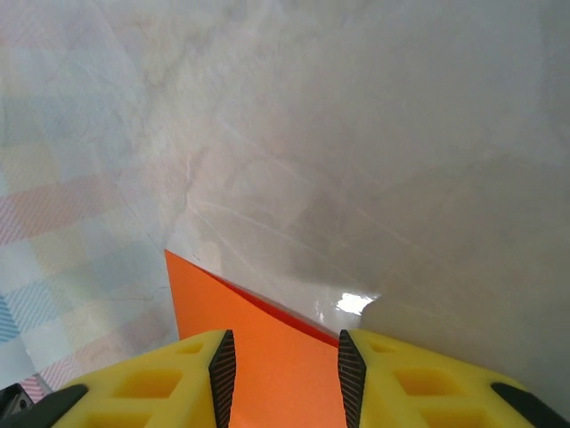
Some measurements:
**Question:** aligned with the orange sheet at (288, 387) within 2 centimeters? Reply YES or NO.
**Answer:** NO.

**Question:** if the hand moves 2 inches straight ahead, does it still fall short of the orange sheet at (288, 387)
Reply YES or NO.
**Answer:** NO.

